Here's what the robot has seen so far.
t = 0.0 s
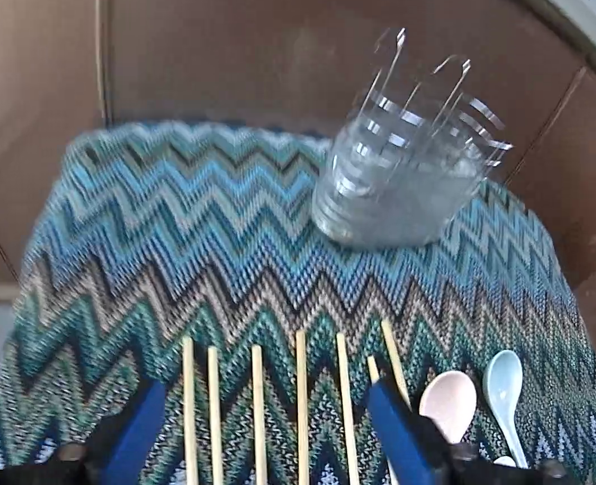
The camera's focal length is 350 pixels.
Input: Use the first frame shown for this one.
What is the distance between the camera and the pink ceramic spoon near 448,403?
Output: around 8.0 in
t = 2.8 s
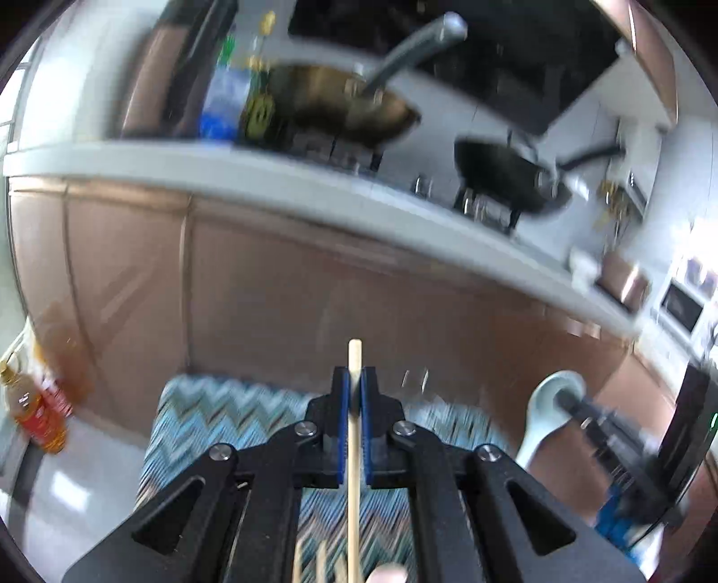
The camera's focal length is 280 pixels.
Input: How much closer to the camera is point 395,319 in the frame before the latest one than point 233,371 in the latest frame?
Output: 5.8 in
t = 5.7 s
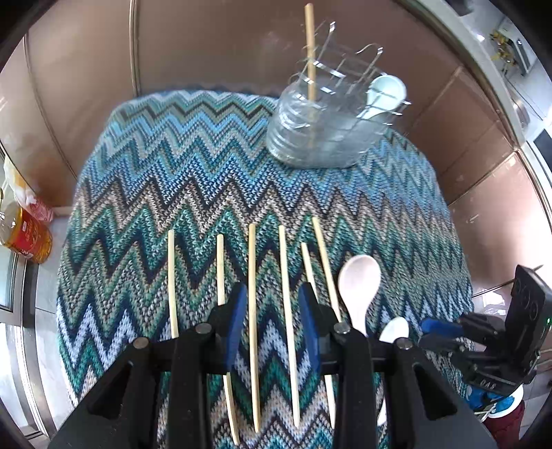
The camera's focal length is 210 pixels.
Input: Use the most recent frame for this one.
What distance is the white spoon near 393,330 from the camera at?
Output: around 7.0 in
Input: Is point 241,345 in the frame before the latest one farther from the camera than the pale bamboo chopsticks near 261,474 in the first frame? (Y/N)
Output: Y
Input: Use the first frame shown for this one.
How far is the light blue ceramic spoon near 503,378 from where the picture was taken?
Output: around 8.9 in
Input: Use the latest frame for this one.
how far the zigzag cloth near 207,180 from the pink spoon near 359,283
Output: around 7.3 in
